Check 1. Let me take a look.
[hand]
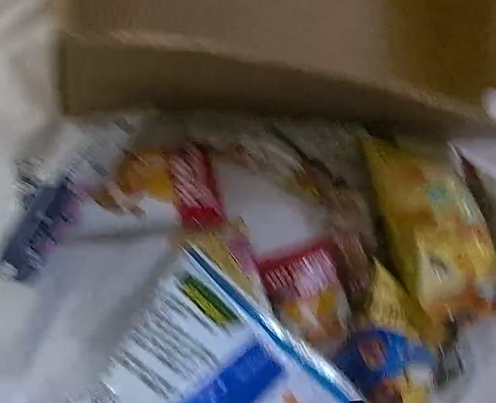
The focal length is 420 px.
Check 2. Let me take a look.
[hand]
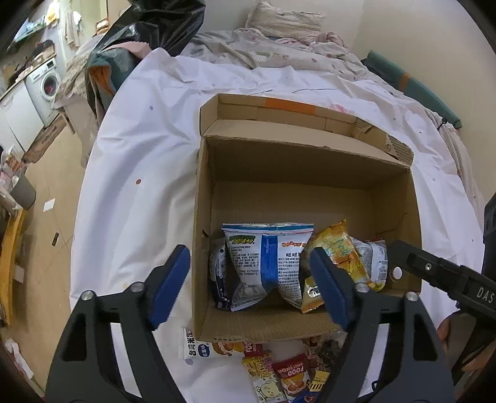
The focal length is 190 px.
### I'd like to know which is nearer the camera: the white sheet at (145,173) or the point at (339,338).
The point at (339,338)

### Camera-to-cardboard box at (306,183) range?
About 27.3 cm

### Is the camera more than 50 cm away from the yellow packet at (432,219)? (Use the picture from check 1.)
No

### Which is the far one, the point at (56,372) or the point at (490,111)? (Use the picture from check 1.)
The point at (490,111)

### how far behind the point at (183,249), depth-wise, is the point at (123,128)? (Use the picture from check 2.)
About 18.0 cm

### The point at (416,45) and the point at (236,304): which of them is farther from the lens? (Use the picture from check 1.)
The point at (416,45)

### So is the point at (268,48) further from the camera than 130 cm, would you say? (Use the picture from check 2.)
No

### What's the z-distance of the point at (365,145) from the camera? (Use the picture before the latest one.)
About 21.7 cm

